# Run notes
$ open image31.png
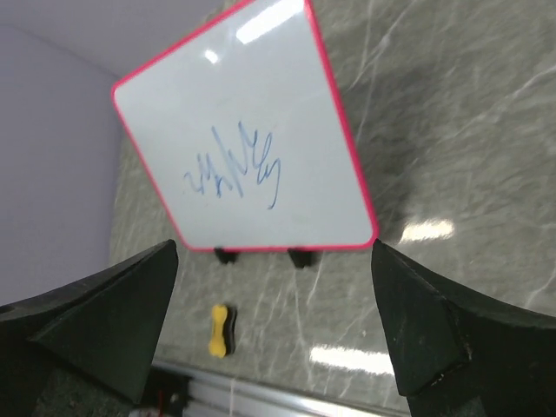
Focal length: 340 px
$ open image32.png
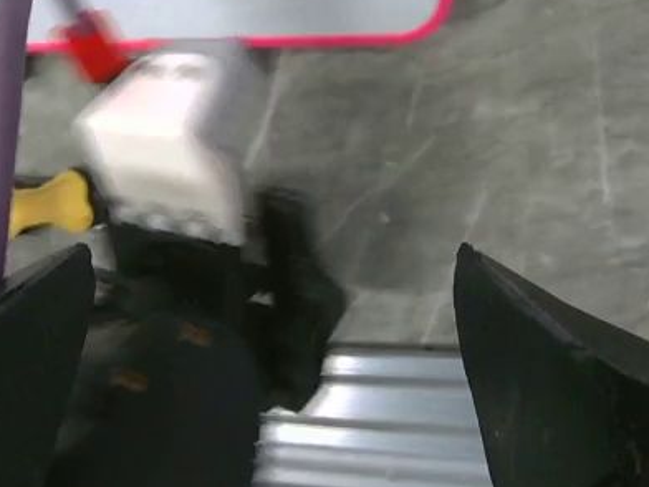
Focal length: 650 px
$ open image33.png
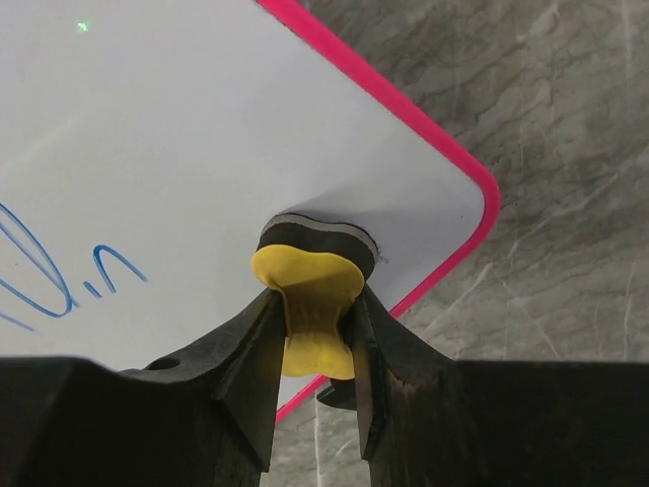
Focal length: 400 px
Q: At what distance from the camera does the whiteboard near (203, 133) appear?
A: 11.2 cm
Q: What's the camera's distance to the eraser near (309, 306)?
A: 12.5 cm
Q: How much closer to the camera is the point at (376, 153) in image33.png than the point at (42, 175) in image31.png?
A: 66.6 cm
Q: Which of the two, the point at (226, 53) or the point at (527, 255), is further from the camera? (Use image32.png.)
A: the point at (527, 255)
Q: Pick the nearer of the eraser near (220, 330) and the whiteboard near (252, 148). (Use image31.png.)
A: the whiteboard
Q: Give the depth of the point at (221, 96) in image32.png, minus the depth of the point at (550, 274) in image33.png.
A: 4.7 cm
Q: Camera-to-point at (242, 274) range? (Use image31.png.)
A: 52.6 cm
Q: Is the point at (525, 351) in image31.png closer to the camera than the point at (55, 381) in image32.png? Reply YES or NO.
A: YES
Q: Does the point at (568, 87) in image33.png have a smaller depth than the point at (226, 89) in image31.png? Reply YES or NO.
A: YES
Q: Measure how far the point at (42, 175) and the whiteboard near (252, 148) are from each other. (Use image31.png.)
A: 65.2 cm
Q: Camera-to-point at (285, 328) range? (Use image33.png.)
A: 14.1 cm
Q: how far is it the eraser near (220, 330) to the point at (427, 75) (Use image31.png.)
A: 44.1 cm
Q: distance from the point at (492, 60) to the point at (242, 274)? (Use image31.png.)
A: 41.6 cm
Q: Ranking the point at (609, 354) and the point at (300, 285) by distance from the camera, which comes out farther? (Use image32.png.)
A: the point at (300, 285)
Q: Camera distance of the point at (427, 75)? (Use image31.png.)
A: 38.7 cm
